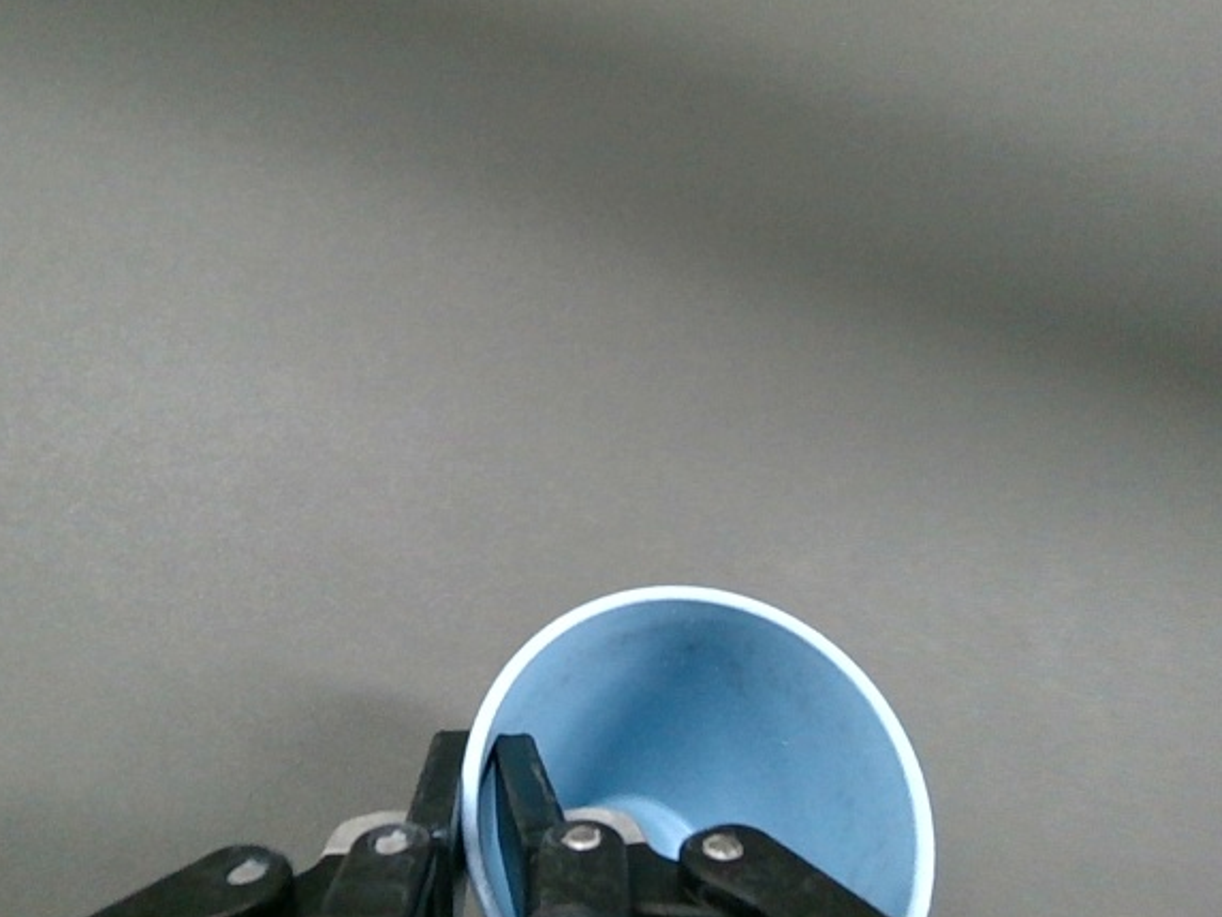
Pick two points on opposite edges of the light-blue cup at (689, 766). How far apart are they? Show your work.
Real size ≈ 8.1 cm
Endpoints: (462, 784), (914, 750)
Size in the image = √((914 - 462)² + (784 - 750)²) = 453 px
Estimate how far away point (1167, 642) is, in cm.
30.4
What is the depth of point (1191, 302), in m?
0.342
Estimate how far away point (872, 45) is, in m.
0.364
